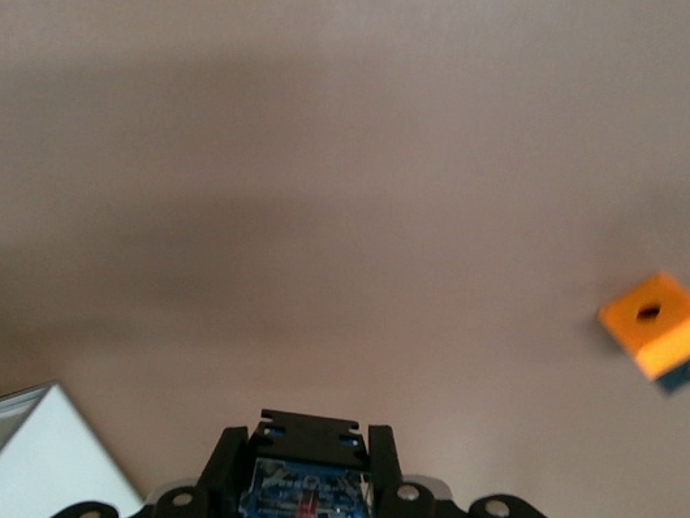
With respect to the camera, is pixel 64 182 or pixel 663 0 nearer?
pixel 663 0

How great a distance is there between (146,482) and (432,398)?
0.370 metres

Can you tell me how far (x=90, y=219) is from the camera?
1.540 ft

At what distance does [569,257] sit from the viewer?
0.484m

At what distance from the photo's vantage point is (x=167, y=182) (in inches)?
17.88

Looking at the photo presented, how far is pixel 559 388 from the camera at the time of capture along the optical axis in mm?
552

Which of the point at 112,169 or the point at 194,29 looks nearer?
the point at 194,29

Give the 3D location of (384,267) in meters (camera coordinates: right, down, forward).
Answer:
(0.038, 0.008, 0.490)

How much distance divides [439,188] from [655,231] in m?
0.210

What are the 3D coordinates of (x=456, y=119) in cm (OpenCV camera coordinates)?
(9.4, -11.9, 43.0)

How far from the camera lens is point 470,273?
0.492m

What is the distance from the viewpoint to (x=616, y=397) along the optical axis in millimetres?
557

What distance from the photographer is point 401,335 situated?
52.3 cm

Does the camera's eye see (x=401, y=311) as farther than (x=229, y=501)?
Yes

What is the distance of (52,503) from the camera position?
1.603 feet

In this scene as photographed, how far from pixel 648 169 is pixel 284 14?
34.0 centimetres

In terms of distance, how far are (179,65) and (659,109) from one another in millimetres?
402

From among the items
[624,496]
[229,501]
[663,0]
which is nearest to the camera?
[229,501]

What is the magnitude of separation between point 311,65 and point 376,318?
24.8 centimetres

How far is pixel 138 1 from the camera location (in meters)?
0.393

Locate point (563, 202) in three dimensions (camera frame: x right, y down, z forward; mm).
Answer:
(199, -52, 461)

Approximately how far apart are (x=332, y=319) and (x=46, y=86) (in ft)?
1.081

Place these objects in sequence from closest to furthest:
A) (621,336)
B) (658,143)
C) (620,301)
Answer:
(658,143), (621,336), (620,301)
